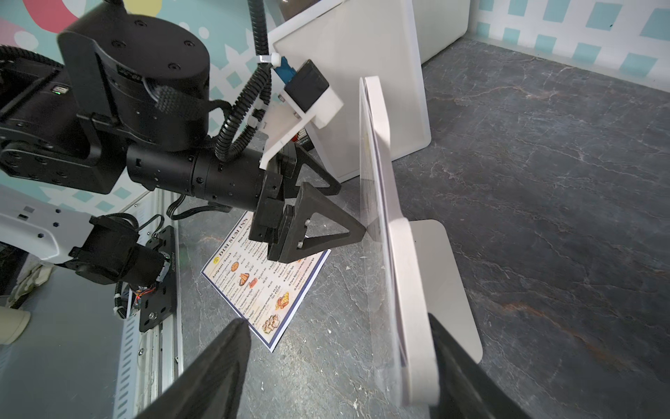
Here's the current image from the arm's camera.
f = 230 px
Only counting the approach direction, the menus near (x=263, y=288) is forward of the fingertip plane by 20.2 centimetres.
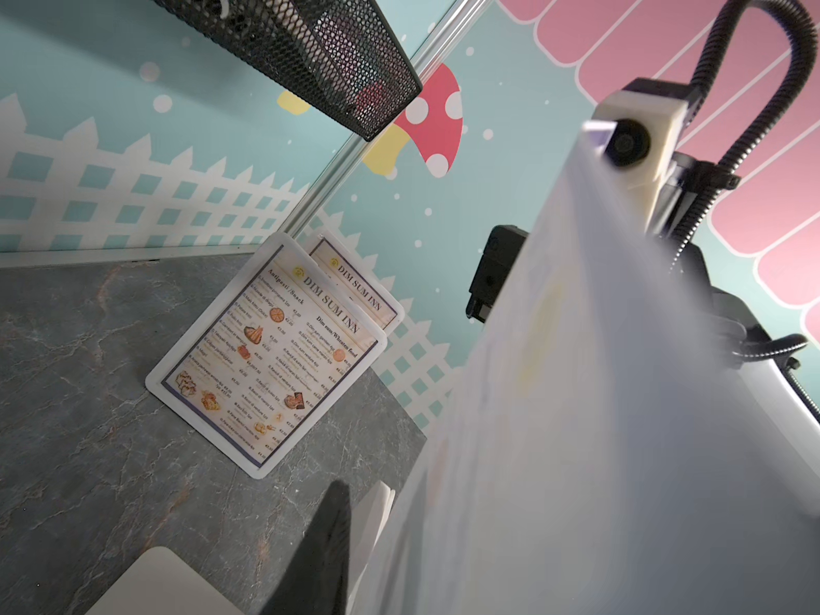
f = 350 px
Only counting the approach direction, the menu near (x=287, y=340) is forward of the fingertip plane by 26.2 centimetres.
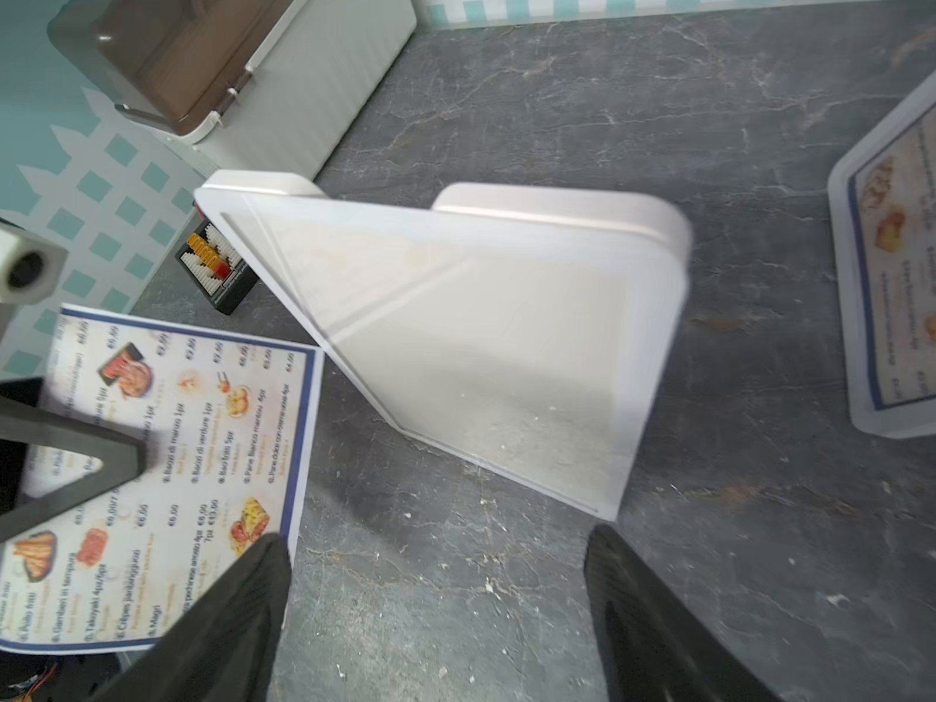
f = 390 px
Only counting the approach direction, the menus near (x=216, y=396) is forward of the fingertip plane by 10.0 centimetres.
